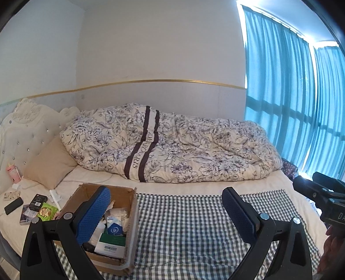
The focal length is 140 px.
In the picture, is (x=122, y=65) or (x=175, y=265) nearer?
(x=175, y=265)

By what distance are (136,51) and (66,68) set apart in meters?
0.900

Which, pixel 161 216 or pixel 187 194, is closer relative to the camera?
pixel 161 216

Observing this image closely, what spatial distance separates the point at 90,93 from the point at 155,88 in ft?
2.652

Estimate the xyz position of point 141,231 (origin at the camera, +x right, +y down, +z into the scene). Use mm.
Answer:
(-108, 328, 402)

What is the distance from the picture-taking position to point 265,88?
1.282m

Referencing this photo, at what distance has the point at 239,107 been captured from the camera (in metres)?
1.341

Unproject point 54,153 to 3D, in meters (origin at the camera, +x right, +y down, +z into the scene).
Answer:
(-0.812, 0.080, 0.671)

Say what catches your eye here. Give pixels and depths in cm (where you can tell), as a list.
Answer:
- beige pillow [50, 163]: 60.4 cm
- white tufted headboard [23, 134]
- checked cloth [189, 229]: 41.7 cm
- blue-and-white pack [114, 227]: 34.4 cm
- black phone [13, 205]
- floral duvet [171, 143]: 98.5 cm

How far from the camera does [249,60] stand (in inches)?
47.12

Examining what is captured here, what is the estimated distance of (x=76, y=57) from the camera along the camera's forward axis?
121.1cm

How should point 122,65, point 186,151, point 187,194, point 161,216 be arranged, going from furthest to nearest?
point 122,65 > point 186,151 > point 187,194 > point 161,216

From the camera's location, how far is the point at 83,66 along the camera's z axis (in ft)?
4.117

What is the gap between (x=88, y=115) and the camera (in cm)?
94.4

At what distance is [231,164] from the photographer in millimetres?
737

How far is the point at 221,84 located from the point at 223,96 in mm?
132

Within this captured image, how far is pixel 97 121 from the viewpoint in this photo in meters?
0.890

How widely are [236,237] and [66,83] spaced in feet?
6.575
